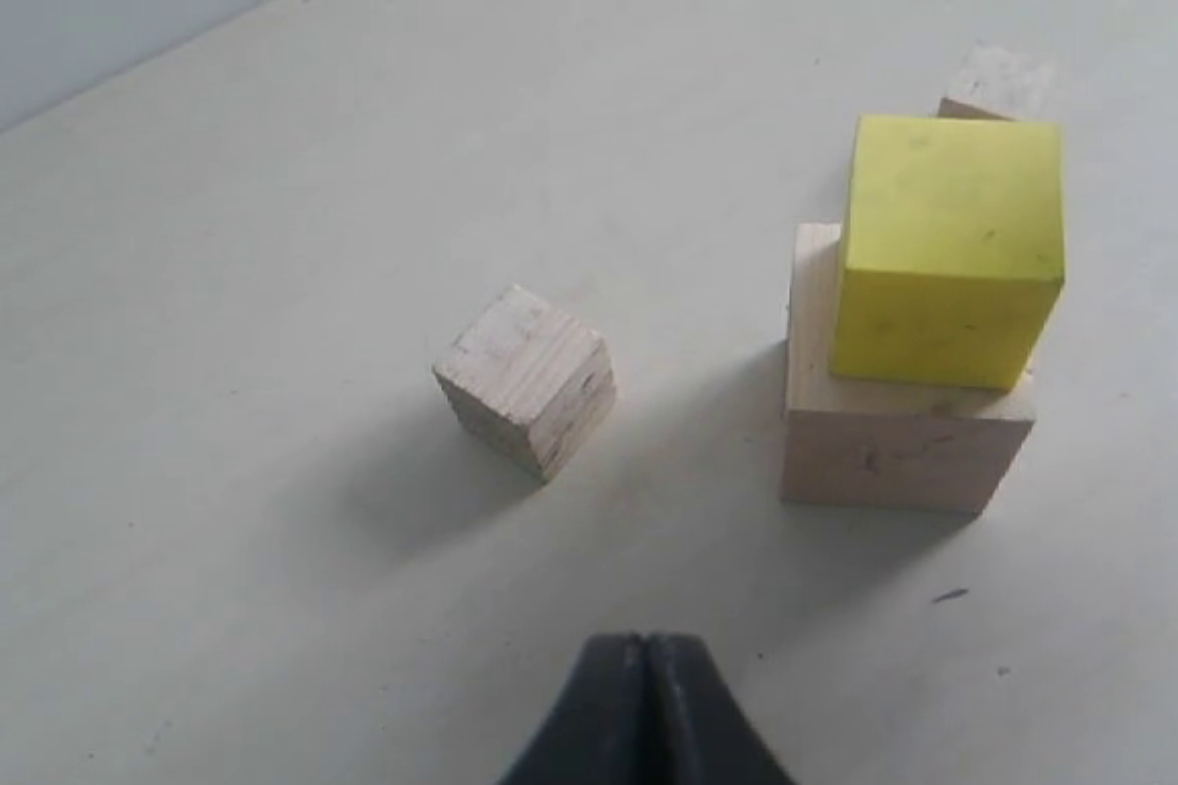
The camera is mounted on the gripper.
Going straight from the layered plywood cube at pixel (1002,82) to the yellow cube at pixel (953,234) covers 19.7cm.
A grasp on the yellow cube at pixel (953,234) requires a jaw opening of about 6.0cm.
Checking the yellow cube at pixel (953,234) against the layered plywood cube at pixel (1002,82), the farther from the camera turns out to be the layered plywood cube.
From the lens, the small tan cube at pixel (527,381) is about 38.4cm away.
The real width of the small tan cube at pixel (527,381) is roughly 6.5cm.
